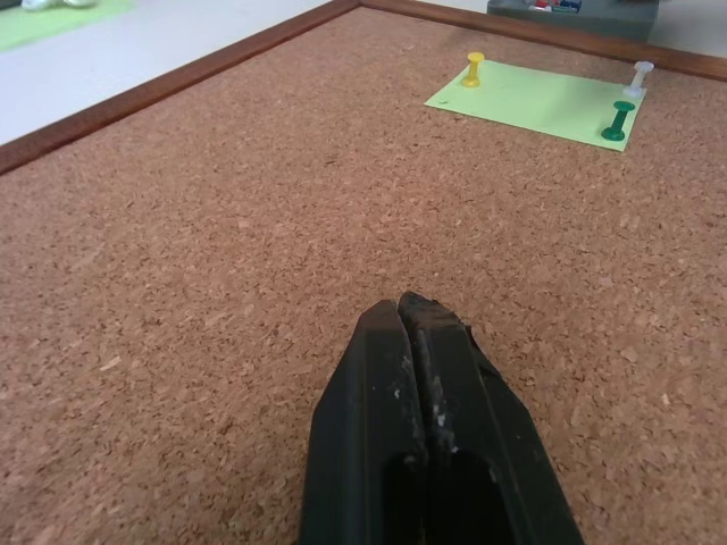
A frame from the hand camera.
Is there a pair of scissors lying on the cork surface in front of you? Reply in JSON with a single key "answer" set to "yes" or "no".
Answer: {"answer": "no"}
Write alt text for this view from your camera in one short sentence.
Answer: A black gripper over a wood-framed cork board with a light green paper and push pins near its far edge.
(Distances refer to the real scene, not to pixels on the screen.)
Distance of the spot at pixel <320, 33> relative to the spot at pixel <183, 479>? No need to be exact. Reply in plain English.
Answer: 234mm or so.
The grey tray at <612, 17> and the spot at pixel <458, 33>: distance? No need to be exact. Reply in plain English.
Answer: Best guess: 95mm.
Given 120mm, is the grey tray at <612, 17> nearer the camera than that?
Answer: No.
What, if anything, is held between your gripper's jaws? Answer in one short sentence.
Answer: Nothing is held, as the jaws are closed together with no object between them.
